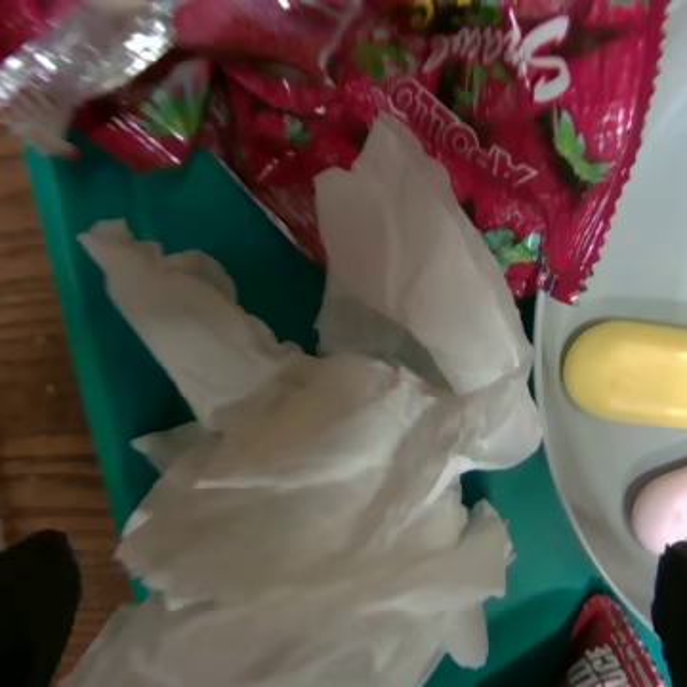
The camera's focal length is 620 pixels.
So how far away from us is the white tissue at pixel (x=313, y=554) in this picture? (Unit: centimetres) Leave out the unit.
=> 10.8
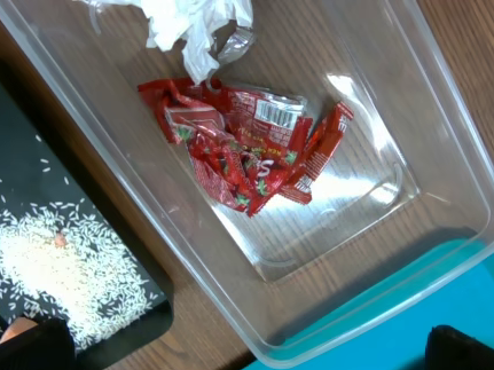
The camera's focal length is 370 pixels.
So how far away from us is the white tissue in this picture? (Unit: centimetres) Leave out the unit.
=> 23.7
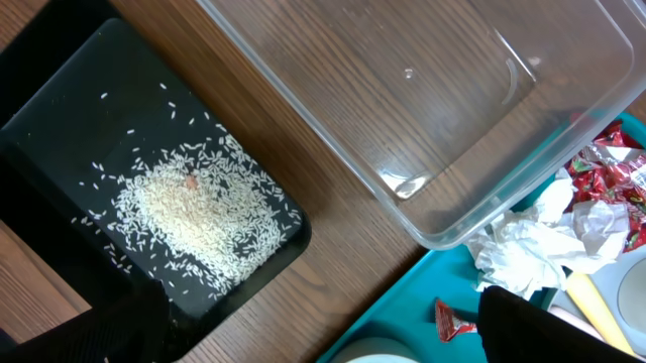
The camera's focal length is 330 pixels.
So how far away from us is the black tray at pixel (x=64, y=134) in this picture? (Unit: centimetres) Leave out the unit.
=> 29.1
